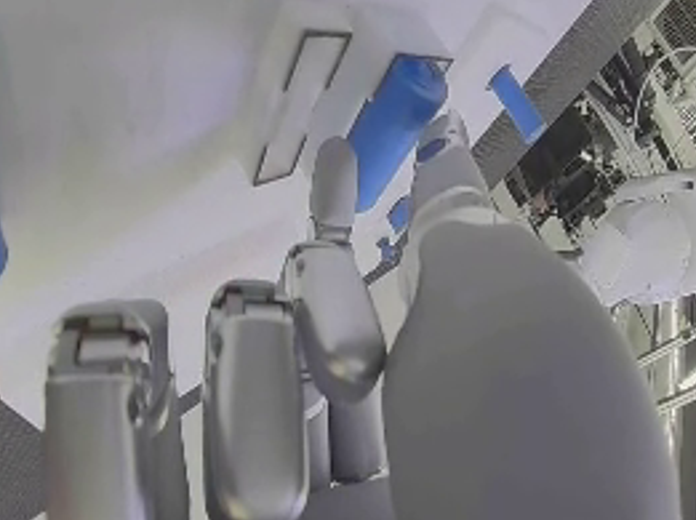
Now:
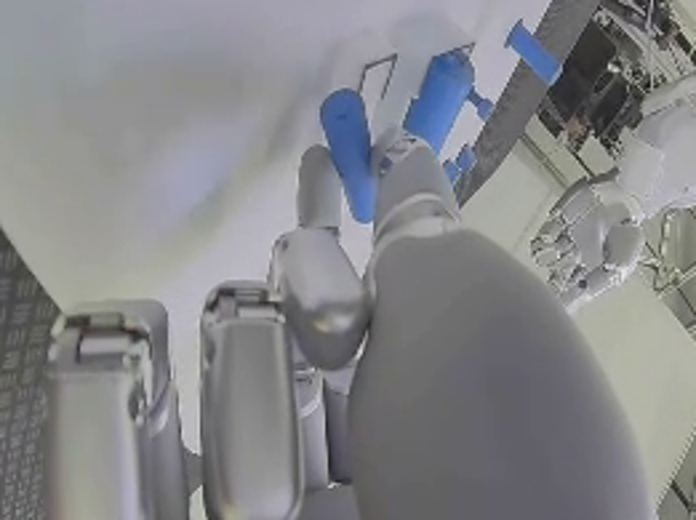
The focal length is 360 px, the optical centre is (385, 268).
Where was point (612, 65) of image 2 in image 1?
[585, 152]
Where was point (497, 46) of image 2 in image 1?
[479, 83]
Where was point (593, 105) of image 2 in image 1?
[560, 187]
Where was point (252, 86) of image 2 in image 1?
[148, 9]
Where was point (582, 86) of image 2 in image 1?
[552, 166]
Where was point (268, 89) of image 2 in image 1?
[172, 22]
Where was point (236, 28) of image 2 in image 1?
out of view
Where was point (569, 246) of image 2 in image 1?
hidden
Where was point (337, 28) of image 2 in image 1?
out of view
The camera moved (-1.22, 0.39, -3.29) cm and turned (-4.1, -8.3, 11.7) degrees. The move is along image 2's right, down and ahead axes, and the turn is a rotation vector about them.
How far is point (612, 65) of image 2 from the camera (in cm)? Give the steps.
In image 1: (585, 152)
Lens distortion: too large to triangulate
Depth by eye ≈ 148.4 cm
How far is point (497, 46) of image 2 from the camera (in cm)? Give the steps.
In image 1: (479, 83)
Lens distortion: too large to triangulate
Depth by eye ≈ 24.2 cm
